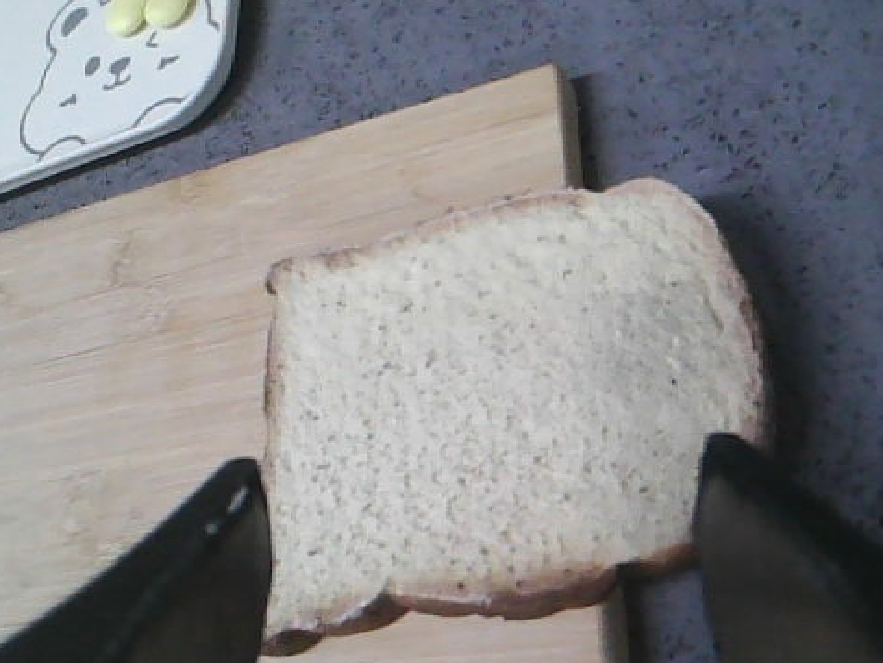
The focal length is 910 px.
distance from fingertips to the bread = 118 mm
